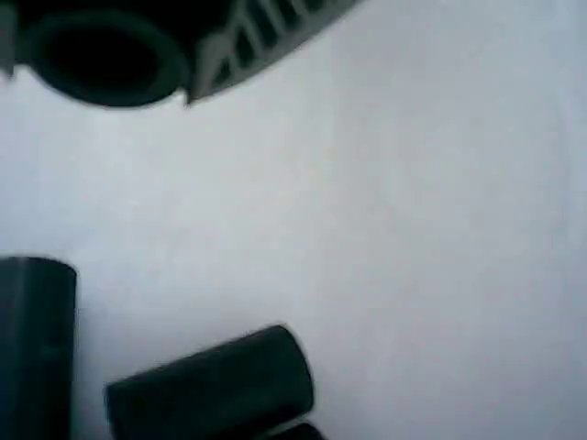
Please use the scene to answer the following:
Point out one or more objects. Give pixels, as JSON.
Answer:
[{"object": "black sleeve", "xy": [102, 60]}, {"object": "loose sleeves", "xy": [212, 379]}]

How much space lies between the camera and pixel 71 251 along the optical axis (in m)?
0.222

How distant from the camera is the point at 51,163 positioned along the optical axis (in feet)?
0.681

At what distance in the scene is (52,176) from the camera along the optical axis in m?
0.210
